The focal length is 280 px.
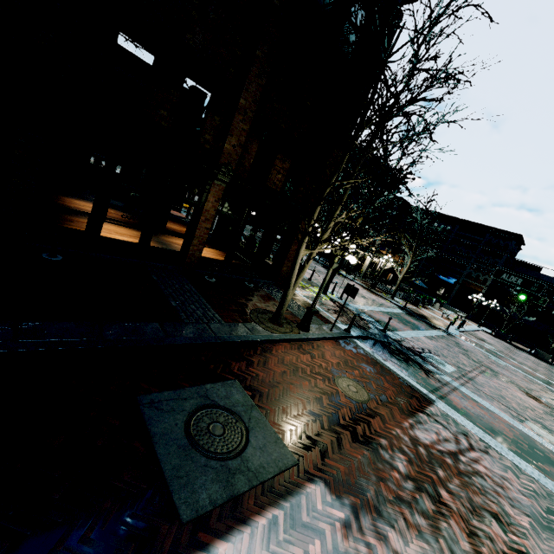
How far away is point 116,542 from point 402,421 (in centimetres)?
651

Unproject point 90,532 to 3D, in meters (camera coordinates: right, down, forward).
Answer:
(-1.87, 2.57, 2.78)

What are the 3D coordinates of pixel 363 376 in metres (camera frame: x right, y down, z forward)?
(2.69, 3.10, 8.58)

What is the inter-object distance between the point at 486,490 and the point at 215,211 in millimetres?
10658

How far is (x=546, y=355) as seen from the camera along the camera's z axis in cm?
2895

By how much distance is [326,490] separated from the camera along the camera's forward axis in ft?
14.2

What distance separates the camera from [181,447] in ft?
13.1

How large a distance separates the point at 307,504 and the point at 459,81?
12.3m

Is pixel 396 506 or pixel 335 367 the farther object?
pixel 335 367

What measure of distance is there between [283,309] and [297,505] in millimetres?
5763

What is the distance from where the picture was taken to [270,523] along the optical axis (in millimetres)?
3545

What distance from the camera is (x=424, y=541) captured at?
4.17 m

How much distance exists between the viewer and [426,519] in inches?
179

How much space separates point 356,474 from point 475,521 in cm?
233

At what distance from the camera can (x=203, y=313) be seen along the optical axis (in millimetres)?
7934

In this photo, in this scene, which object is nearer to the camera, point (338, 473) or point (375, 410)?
point (338, 473)

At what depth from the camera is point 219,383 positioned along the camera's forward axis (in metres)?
5.64

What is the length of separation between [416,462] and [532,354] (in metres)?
34.3

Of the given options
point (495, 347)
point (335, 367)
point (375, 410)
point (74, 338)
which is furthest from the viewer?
point (495, 347)

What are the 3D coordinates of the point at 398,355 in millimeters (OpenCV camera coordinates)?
(5197, 3347, 11836)

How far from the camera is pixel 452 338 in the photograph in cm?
2062

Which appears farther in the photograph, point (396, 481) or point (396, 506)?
point (396, 481)

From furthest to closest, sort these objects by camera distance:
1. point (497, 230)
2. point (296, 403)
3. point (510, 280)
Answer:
1. point (497, 230)
2. point (510, 280)
3. point (296, 403)
